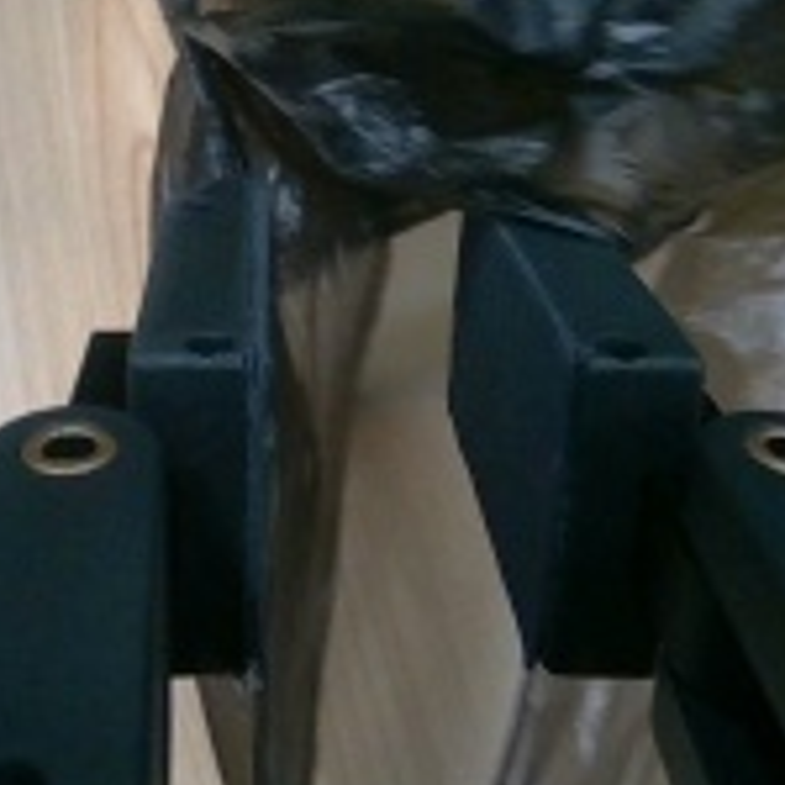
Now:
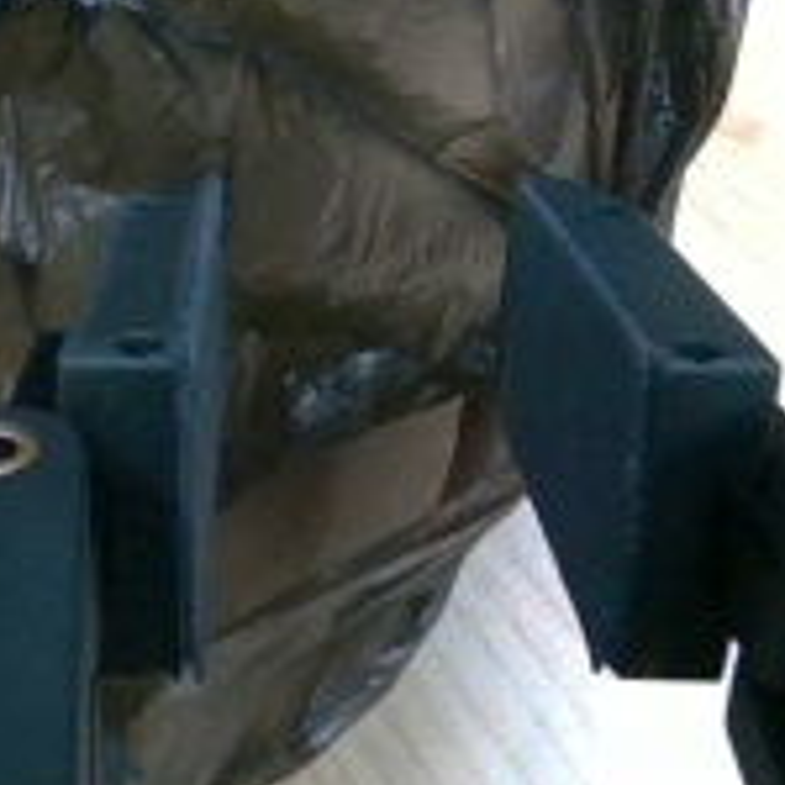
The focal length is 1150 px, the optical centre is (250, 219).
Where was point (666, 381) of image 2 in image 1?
on the gripper
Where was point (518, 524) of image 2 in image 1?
out of view
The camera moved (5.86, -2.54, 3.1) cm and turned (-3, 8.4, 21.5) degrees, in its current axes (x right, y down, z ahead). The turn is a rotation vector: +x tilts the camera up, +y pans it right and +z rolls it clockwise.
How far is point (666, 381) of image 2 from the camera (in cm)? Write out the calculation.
Same point in image 1: it moves with the camera, so can't triangulate
Depth ~ 7.3 cm
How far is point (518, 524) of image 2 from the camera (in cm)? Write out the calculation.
Same point in image 1: out of view, so can't triangulate
Depth ~ 22.0 cm
